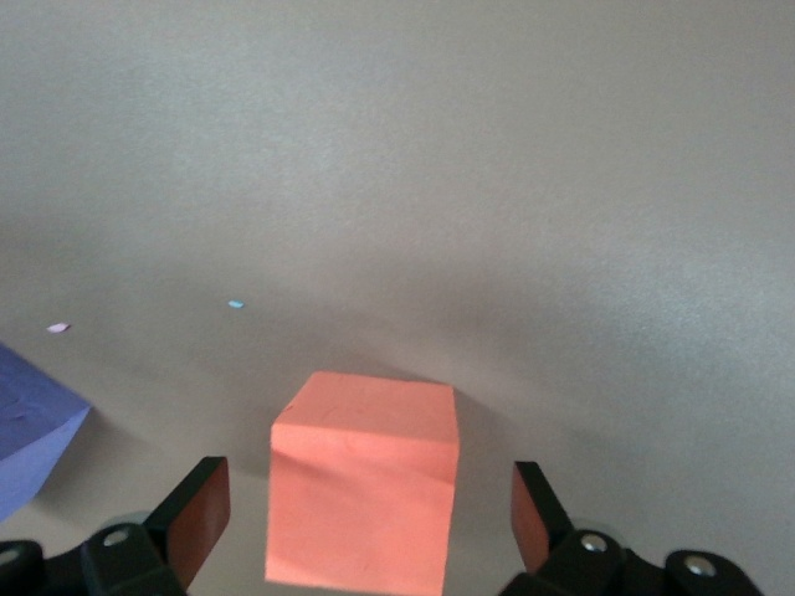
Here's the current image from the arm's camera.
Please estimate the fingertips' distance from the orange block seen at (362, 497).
0.2 inches

